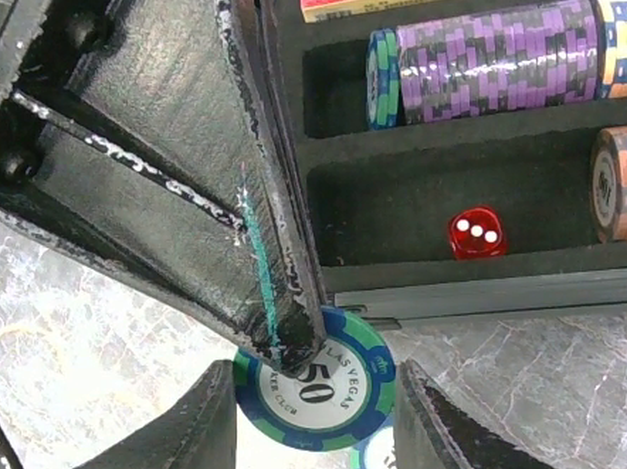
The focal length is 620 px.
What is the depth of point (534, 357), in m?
0.256
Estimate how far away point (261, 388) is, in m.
0.147
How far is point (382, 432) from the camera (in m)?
0.262
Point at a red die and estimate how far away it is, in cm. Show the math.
Location: (475, 230)
Endpoints: (450, 240), (501, 228)
Apparent span = √((501 − 450)² + (240 − 228)²) = 52 px
Real span ≈ 1.8 cm
Depth = focal length × real span / apparent span = 620 × 1.8 / 52 = 21.5 cm
